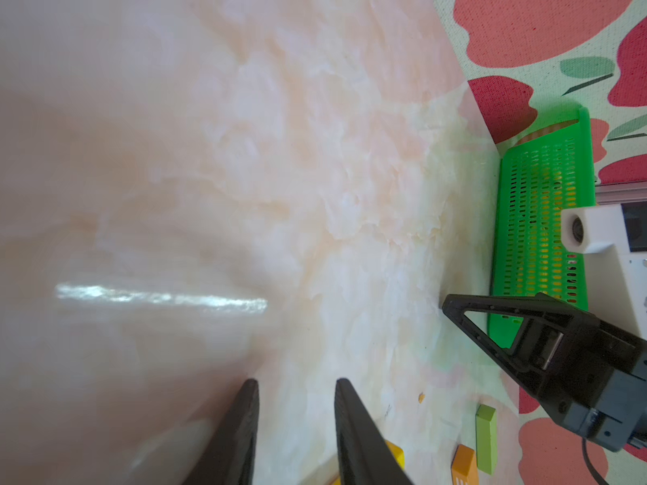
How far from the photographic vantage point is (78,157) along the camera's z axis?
60mm

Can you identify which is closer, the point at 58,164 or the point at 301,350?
the point at 58,164

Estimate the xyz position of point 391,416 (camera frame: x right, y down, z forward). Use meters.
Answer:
(0.042, 0.103, 0.178)

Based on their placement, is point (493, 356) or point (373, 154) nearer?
point (373, 154)

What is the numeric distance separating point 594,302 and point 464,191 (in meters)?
0.138

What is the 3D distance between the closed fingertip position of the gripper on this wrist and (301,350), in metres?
0.022

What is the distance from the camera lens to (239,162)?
94 millimetres

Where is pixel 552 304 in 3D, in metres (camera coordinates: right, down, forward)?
(0.153, 0.039, 0.198)

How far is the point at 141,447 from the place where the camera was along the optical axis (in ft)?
0.228

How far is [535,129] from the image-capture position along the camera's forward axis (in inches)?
18.30

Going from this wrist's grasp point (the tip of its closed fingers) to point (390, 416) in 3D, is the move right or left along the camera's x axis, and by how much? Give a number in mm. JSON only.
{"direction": "right", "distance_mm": 50}

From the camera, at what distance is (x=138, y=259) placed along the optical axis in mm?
69

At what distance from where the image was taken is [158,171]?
0.073 meters

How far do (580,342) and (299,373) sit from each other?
18.0cm

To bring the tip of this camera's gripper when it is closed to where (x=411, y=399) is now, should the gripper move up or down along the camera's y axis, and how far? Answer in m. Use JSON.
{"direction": "down", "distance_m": 0.055}

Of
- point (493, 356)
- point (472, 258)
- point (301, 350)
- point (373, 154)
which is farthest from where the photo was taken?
point (472, 258)

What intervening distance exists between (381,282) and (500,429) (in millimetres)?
443

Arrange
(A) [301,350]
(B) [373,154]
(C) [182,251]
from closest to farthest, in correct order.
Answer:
(C) [182,251]
(A) [301,350]
(B) [373,154]

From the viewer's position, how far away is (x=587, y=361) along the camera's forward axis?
0.174m

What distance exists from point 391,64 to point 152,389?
0.682 feet

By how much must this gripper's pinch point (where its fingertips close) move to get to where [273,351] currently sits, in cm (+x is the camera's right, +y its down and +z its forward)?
(-1.1, -0.9, 0.9)

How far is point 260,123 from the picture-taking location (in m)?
0.101

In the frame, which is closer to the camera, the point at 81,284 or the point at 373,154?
the point at 81,284

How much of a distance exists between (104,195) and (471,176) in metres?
0.354

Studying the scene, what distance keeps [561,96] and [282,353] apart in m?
0.508

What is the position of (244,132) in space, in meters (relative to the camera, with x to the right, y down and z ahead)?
(-0.029, -0.037, 0.096)

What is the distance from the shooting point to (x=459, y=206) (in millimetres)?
295
